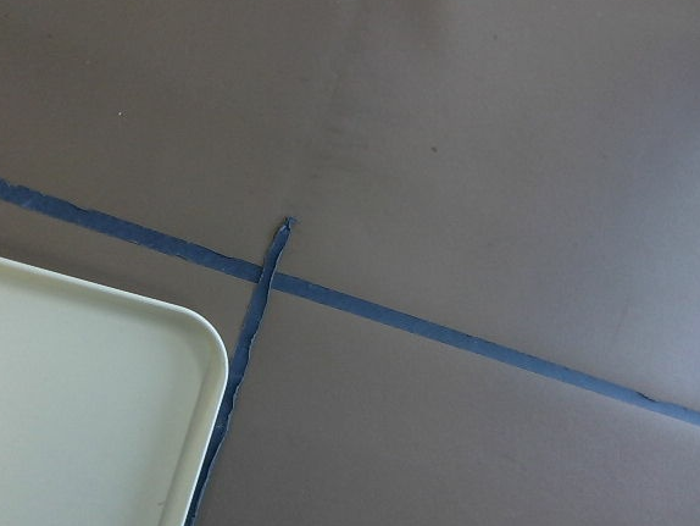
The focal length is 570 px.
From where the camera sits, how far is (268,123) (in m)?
0.322

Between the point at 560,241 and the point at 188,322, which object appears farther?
the point at 560,241

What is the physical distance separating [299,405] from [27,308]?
0.490ft

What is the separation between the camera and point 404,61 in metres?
0.355

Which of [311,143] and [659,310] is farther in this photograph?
[659,310]

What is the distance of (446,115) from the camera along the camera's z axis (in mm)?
365

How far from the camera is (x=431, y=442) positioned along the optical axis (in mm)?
352

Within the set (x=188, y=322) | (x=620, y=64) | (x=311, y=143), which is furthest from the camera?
(x=620, y=64)

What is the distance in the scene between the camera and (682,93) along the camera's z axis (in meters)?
0.443

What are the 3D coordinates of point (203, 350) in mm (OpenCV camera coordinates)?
(-78, 46, 299)

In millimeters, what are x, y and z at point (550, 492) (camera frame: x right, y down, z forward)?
(135, 154, 383)

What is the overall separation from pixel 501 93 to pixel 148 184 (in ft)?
0.774

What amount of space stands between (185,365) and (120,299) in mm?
48

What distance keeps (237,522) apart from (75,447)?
94 millimetres

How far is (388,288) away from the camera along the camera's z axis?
346 millimetres

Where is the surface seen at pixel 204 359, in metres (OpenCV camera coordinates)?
(-0.077, 0.051, 0.300)

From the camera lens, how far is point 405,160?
1.158 feet

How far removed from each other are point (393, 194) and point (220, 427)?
0.552 ft

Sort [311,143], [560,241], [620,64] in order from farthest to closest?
1. [620,64]
2. [560,241]
3. [311,143]

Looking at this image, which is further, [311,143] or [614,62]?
[614,62]

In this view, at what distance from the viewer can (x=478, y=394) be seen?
1.200 ft

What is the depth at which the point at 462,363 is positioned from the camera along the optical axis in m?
0.363

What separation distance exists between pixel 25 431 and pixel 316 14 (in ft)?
0.899
